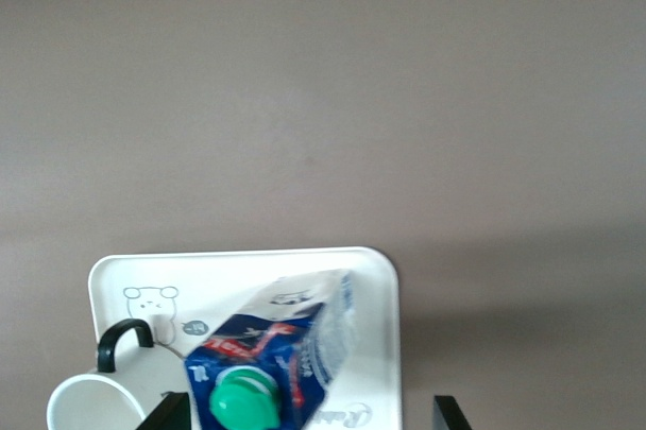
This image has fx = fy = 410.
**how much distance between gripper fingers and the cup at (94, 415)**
345 mm.

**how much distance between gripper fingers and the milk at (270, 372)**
25 mm.

